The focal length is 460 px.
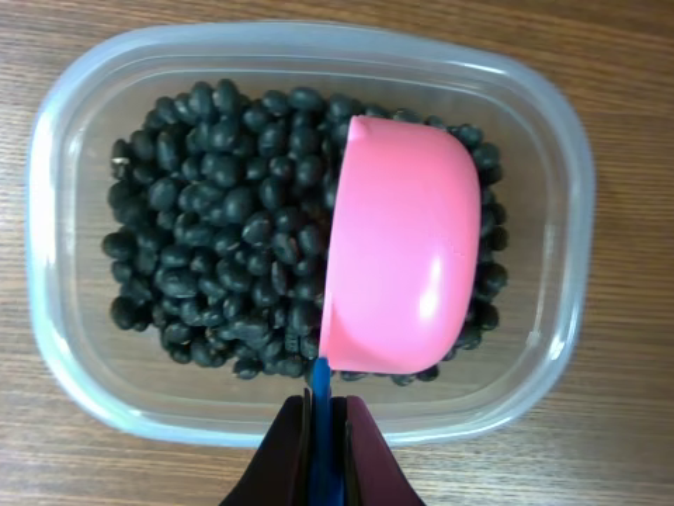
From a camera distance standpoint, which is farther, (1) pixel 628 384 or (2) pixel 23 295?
(1) pixel 628 384

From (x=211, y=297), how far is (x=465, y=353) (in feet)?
0.424

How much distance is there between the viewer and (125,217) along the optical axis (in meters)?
0.143

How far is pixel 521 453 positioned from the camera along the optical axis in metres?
0.228

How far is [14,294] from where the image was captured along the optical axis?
0.618ft

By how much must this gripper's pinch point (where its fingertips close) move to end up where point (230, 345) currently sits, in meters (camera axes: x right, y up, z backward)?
(-0.033, 0.004, -0.056)

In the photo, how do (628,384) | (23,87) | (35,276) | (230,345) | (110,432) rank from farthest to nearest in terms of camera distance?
(628,384) > (110,432) > (23,87) > (230,345) > (35,276)

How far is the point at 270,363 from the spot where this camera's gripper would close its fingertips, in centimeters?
6.0

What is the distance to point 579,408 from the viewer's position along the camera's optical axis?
0.751 feet

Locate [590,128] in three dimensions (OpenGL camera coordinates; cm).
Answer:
(11.7, 5.8, -21.3)

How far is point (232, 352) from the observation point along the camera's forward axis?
5.96 inches

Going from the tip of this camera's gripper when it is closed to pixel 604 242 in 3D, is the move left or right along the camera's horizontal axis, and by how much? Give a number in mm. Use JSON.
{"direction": "right", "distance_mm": 131}

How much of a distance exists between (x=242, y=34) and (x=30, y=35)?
118mm

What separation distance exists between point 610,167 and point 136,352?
0.765 ft

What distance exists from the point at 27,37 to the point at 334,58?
5.49 inches

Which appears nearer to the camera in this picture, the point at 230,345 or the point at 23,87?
the point at 230,345

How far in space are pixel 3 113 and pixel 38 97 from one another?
0.61 inches

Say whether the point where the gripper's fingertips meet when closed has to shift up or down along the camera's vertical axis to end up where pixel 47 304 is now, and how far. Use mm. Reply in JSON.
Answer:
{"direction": "up", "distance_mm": 21}

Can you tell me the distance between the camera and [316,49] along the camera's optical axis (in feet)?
0.400

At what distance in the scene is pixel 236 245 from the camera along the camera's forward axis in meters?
0.143

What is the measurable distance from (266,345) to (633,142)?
0.195 metres

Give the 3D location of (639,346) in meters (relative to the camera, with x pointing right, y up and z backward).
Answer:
(0.151, -0.047, -0.229)

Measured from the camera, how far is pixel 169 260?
0.143 meters

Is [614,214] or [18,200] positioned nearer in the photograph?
[18,200]

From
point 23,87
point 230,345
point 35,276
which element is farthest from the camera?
point 23,87

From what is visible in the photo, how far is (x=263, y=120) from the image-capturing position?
138mm

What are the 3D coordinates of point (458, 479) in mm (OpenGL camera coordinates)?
(60, -112, -225)
